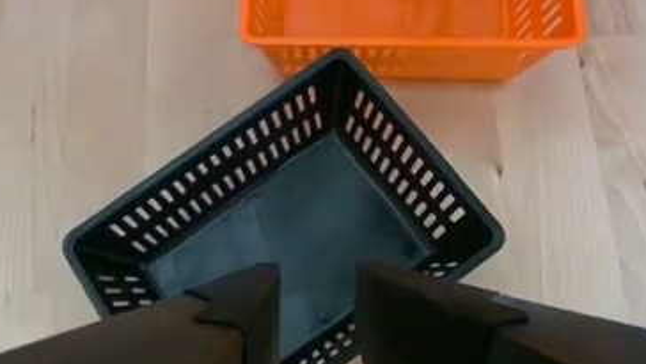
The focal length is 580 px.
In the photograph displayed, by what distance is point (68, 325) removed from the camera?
0.277m

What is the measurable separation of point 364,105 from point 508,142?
9.1 cm

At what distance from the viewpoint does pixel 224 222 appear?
0.968 ft

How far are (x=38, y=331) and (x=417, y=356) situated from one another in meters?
0.256

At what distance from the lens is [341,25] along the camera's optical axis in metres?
0.335

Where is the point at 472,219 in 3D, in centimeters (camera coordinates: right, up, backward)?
(6.0, -1.5, -24.3)

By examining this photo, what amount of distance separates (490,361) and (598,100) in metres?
0.294

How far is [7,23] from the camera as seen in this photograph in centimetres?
33.5

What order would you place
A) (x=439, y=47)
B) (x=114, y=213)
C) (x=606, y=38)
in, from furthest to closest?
(x=606, y=38), (x=439, y=47), (x=114, y=213)

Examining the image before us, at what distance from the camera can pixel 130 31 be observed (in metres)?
0.334

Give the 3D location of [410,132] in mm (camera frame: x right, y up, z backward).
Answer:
(36, 21, -246)

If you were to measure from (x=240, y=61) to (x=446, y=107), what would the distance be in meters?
0.117

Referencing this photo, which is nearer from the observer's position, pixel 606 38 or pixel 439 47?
pixel 439 47

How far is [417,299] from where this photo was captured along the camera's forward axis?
8.3cm

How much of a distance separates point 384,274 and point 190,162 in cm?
16.4

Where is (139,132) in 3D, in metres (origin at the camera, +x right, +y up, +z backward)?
(-0.103, 0.028, -0.314)

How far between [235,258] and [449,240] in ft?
0.344

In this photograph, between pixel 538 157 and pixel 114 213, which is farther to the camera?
pixel 538 157

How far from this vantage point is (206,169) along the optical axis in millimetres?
259

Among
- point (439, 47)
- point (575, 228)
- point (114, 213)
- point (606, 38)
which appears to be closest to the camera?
point (114, 213)

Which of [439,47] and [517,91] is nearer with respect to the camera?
[439,47]

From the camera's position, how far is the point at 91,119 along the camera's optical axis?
12.42 inches

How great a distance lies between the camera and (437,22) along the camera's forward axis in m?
0.337
